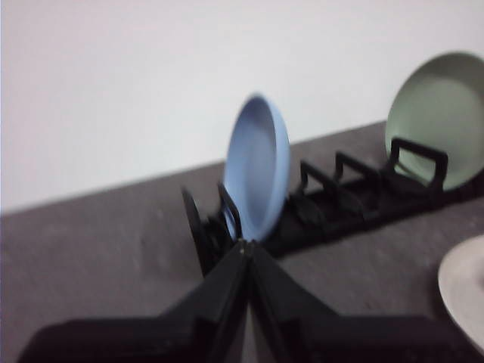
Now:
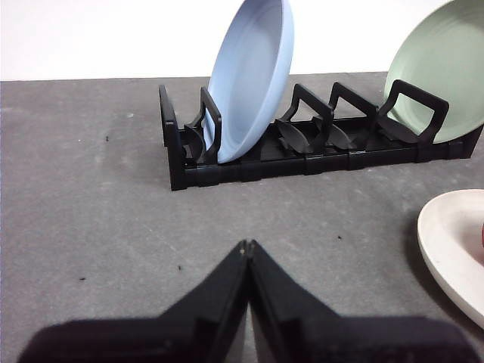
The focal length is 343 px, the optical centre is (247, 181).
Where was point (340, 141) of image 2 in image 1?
[353, 205]
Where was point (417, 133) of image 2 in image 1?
[427, 183]
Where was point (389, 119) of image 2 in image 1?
[395, 173]
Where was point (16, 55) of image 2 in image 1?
[56, 178]
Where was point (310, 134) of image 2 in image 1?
[324, 203]
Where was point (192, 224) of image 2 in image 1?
hidden
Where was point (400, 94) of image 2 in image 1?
[401, 148]
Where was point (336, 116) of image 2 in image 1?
[345, 181]
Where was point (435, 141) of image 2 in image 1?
[444, 189]
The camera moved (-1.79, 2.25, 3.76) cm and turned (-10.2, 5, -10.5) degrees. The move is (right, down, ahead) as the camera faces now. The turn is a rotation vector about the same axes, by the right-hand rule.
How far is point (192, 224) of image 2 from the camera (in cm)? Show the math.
Match in image 1: hidden, so can't triangulate
Estimated depth ≈ 32.4 cm
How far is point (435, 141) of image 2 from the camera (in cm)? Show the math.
Match in image 1: (444, 189)
Lens distortion: small
With the camera's turn undone = (444, 189) rotated by (10.2, -5, 10.5) degrees = (408, 161)
Disparity in x = 408 - 435 = -27 px
Pixels from centre = 408 - 247 = 161 px
Depth = (focal length × move right - pixels from centre × move ahead) / disparity = (343 × (-1.79) - 161 × 3.76) / (-27) = (-613.97 - 605.36) / (-27) = -1219.33 / (-27) = 45.2 cm
